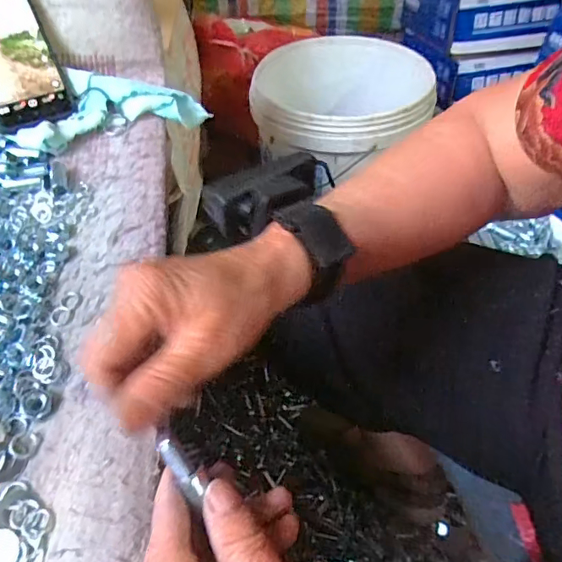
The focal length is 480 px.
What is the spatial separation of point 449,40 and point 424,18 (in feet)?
0.686

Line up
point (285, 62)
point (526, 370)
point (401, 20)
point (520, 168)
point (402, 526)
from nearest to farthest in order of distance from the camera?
point (520, 168)
point (526, 370)
point (402, 526)
point (285, 62)
point (401, 20)

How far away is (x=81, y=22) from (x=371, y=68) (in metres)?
0.554

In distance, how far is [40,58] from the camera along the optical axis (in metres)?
0.446

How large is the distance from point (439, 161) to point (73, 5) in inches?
16.41

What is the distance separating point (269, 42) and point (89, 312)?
759mm

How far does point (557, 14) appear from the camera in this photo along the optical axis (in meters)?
0.939

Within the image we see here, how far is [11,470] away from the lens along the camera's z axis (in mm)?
250

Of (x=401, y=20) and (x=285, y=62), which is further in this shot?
(x=401, y=20)

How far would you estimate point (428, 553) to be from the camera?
61.7 centimetres

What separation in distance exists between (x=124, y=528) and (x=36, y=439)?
7.6 centimetres

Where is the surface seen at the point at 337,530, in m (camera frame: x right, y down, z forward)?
(0.067, 0.298, 0.585)

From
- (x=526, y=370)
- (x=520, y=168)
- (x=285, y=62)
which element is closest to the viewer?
(x=520, y=168)

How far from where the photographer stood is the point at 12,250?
0.341 m

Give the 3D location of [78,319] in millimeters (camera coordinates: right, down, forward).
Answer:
(-137, 25, 315)

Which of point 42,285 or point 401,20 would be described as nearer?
point 42,285

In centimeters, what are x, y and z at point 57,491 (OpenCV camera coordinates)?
(-11.6, 10.8, 24.3)

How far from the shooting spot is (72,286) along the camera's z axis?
1.085 ft

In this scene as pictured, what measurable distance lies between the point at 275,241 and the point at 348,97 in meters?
0.731

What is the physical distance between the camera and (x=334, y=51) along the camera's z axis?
2.872 feet

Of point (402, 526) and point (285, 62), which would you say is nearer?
point (402, 526)

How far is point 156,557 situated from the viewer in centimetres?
18.9

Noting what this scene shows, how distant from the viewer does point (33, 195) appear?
382mm
